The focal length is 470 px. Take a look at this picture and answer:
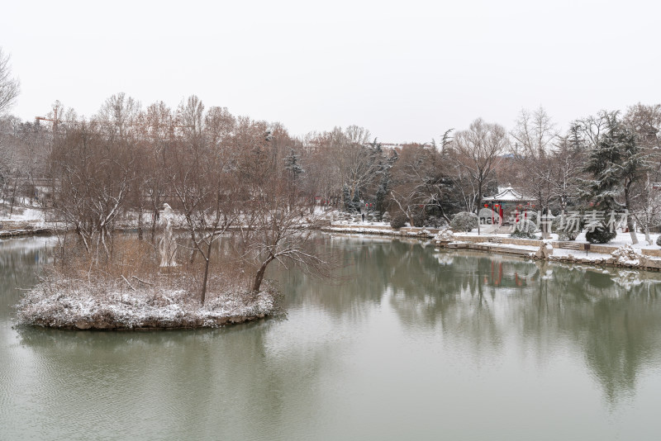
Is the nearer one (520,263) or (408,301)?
(408,301)

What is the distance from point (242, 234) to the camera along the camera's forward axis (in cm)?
1458

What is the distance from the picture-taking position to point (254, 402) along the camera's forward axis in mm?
7750

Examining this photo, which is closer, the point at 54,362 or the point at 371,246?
the point at 54,362

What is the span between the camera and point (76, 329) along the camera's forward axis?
36.2ft

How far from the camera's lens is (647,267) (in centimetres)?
2097

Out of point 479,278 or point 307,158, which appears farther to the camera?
point 307,158

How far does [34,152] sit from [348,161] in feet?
100.0

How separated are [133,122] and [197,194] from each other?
3041cm

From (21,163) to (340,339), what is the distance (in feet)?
136

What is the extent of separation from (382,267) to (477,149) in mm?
18958

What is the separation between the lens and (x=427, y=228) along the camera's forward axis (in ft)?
123

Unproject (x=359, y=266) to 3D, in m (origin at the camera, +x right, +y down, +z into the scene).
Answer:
(1.44, 2.25, 22.97)

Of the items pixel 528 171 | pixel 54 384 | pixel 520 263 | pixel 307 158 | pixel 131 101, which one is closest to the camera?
pixel 54 384

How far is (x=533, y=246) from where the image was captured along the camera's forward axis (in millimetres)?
26688

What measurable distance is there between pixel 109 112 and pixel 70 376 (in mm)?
36199

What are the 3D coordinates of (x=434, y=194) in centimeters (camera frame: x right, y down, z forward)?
(810, -203, 3650)

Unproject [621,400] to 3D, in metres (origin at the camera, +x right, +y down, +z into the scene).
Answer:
(5.04, 3.12, 8.09)

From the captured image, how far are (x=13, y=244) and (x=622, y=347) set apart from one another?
31337 mm

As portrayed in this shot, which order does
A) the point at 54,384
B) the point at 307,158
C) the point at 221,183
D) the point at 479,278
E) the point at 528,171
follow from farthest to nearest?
the point at 307,158, the point at 528,171, the point at 479,278, the point at 221,183, the point at 54,384

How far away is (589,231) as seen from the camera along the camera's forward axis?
24172 millimetres

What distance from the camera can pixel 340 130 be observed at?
56375 mm

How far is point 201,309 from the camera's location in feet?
38.4
